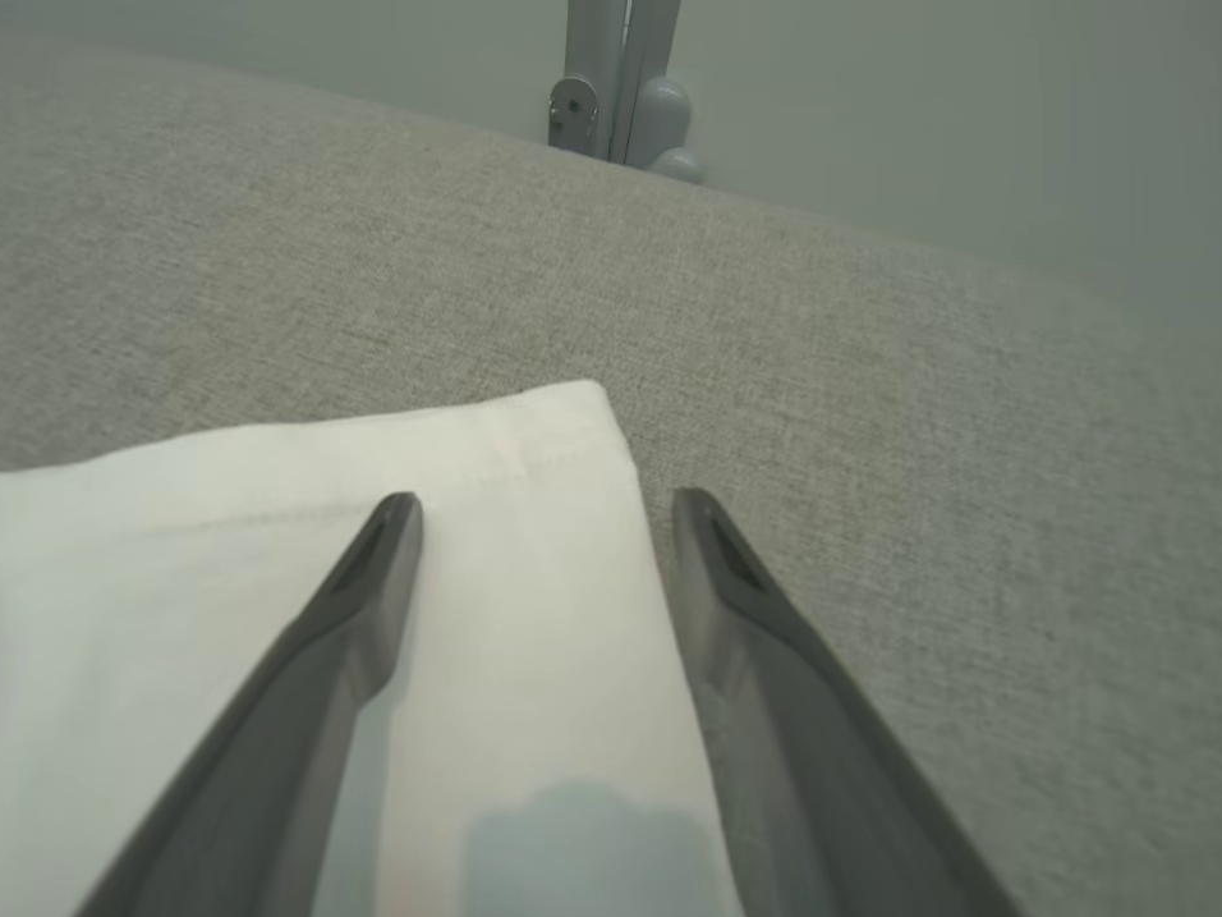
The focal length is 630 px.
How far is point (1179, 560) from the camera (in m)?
0.118
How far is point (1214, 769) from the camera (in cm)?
9.6
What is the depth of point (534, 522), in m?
0.111
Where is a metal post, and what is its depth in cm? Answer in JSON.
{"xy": [633, 76], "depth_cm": 43.2}
